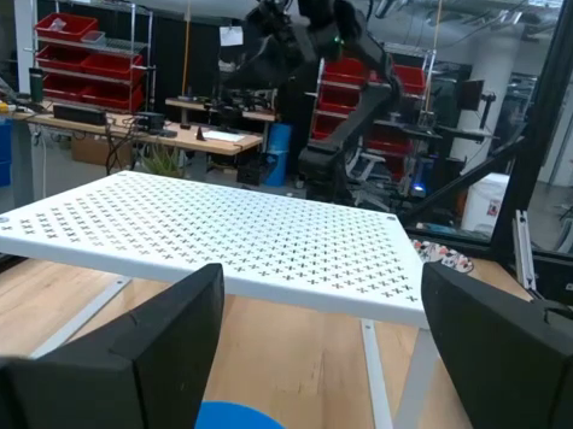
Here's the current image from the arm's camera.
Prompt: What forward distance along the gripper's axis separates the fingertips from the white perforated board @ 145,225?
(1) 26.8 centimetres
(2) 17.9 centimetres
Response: 2

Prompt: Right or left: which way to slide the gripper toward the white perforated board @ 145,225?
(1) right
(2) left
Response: 2

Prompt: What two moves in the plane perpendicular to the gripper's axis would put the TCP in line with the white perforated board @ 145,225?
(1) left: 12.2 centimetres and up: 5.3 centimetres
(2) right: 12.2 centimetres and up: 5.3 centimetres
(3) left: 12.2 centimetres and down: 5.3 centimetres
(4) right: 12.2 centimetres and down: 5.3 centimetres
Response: 3

